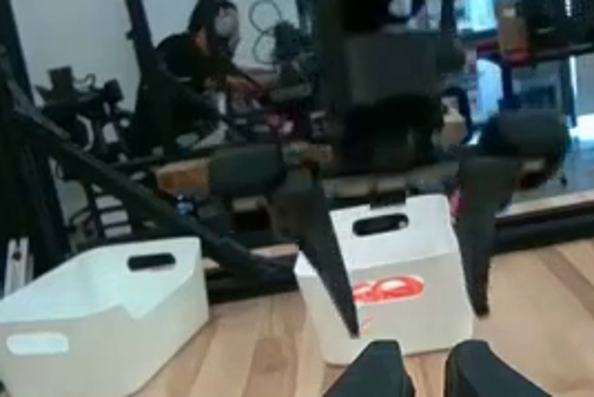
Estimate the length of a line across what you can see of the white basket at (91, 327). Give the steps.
Real span ≈ 19.5 cm
Edge pixels: (1, 378), (202, 274)
Span in pixels = sqrt((202 - 1)^2 + (378 - 274)^2) = 226 px
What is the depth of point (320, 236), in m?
0.36
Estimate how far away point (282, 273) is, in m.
0.78
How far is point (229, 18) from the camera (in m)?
2.60
